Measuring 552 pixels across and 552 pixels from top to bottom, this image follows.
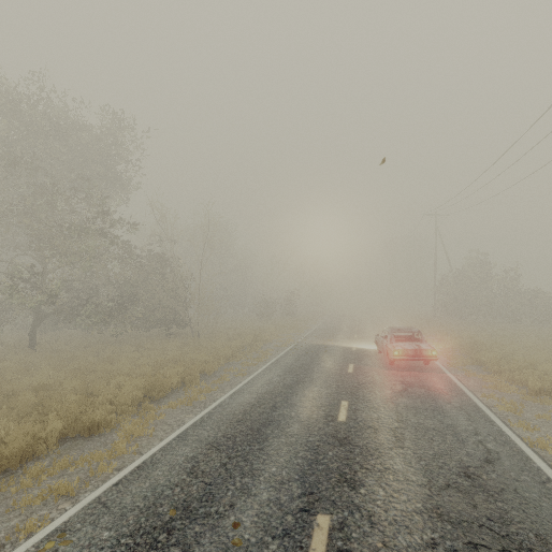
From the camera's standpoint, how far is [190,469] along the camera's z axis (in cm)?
622

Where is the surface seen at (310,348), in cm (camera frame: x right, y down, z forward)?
(194, 395, 1892)

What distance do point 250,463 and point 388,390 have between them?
19.0 ft

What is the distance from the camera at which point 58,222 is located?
1818cm

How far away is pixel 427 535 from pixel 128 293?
22.1 meters

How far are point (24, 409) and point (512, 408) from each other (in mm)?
12998

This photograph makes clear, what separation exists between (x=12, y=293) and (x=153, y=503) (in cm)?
1719

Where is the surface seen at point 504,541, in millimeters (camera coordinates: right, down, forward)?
(2790, 3236, 4252)

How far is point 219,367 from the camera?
51.1 ft

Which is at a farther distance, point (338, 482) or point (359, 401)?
point (359, 401)

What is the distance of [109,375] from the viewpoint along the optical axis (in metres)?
12.8

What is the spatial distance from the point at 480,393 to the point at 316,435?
21.8 ft

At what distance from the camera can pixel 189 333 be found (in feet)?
88.6

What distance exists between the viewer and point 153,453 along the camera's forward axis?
7017mm

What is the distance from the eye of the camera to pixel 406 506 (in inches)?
194

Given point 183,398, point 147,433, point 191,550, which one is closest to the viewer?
point 191,550

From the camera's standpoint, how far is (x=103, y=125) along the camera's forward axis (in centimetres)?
2109

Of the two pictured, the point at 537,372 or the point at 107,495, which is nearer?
the point at 107,495

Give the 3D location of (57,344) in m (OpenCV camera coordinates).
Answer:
(-13.03, 4.06, 21.16)

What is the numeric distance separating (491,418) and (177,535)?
24.9 ft

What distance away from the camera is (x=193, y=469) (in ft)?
20.4

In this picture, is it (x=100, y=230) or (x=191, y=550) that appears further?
(x=100, y=230)

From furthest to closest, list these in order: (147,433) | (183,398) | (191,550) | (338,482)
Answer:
(183,398)
(147,433)
(338,482)
(191,550)
